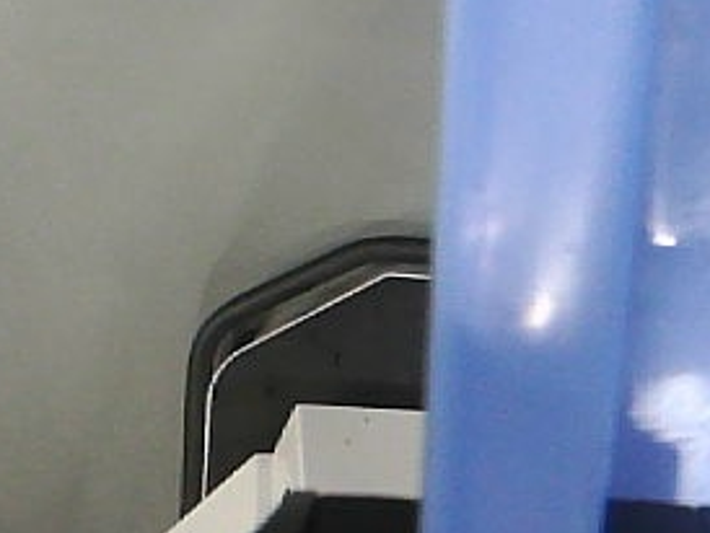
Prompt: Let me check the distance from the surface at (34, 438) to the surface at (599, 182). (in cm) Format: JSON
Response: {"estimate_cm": 104.2}

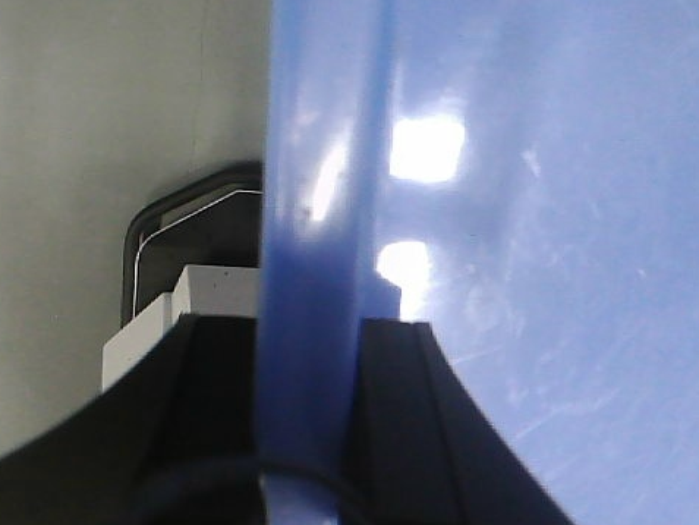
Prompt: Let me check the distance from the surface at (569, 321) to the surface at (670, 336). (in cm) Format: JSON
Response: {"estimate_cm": 2.7}

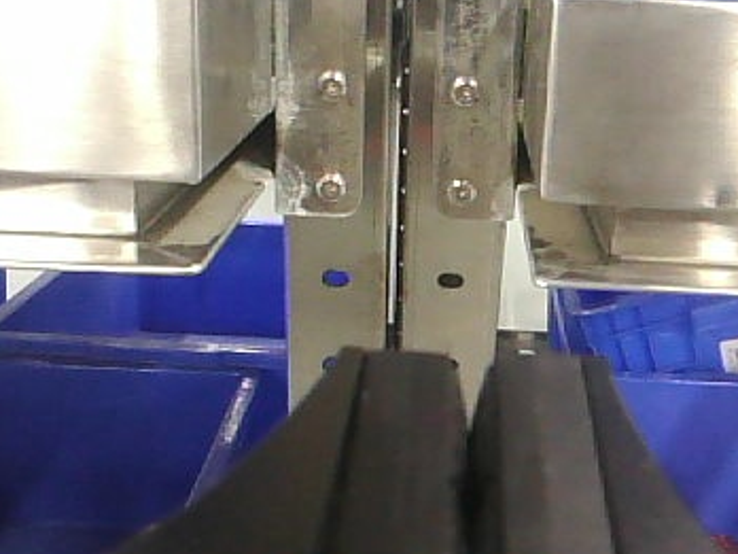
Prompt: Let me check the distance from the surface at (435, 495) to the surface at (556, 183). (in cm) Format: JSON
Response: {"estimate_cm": 26.7}

